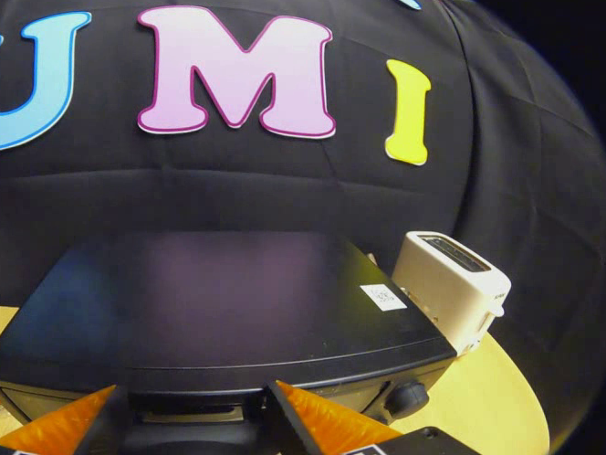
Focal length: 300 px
Question: For this image, determine the depth of the spot at pixel 83,107. Reply in plain English.
Answer: 14.0 in, roughly.

Question: The round knob at 407,397 nearer to the lens than the white pop-up toaster at 451,285? Yes or no?
Answer: Yes.

Question: Which sits closer to the camera, the black toaster oven at 209,312 or the dark curved door handle at 195,451, in this frame? Reply in plain English.
Answer: The dark curved door handle is the nearer one.

Question: The spot at pixel 273,88 vs the spot at pixel 132,132, which is nearer the lens? Reply in plain English.
Answer: Should be the spot at pixel 132,132.

